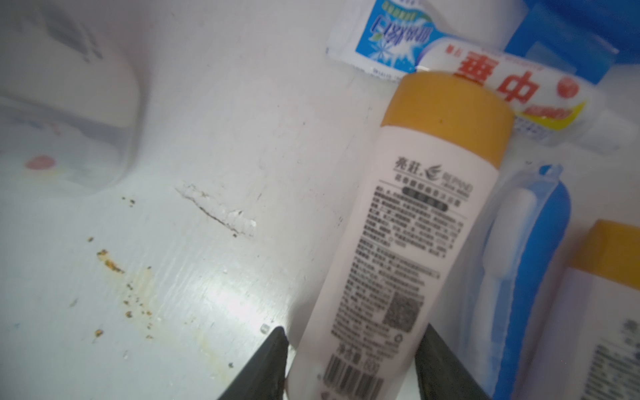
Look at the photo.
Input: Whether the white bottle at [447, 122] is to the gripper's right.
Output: yes
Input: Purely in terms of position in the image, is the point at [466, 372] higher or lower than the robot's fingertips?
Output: lower
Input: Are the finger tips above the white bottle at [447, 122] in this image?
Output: no
